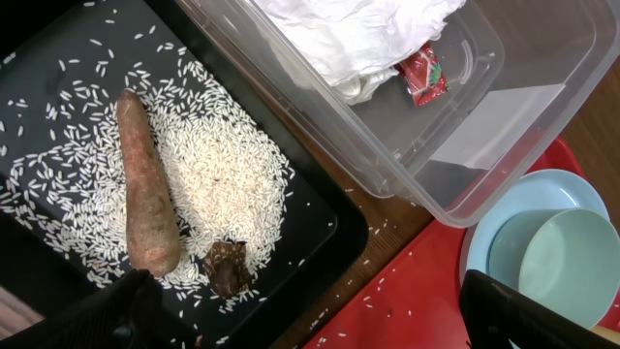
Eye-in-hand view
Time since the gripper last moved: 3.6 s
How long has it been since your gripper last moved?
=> It has been 3.6 s since my gripper last moved.
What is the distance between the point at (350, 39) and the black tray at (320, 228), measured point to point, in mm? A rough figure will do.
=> About 150 millimeters.
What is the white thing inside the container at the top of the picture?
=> A crumpled white cloth
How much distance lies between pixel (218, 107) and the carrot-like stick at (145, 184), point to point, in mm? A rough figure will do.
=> 77 millimeters
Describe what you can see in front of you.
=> A black tray on the left holds scattered white rice-like grains, a long reddish-brown root-like object and a small dark brown lump. Next to it is a clear plastic container with a white cloth and a small red wrapped item inside. At the lower right, a pale green bowl or cup rests on a light blue plate over a red surface, with brown wood showing around it.
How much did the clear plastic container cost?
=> I can't tell its price from the photo.
